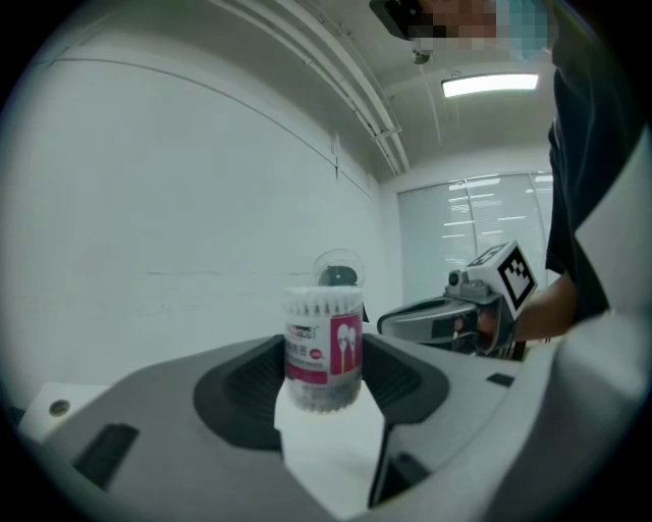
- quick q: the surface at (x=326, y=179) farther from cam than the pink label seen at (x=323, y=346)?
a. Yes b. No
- a
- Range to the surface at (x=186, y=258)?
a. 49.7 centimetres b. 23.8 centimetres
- a
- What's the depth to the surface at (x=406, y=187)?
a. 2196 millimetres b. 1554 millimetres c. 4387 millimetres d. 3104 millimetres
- a
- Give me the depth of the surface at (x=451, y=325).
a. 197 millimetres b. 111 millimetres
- b
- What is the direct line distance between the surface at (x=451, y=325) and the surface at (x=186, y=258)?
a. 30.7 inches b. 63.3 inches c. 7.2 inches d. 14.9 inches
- a
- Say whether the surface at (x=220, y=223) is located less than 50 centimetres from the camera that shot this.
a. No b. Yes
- a
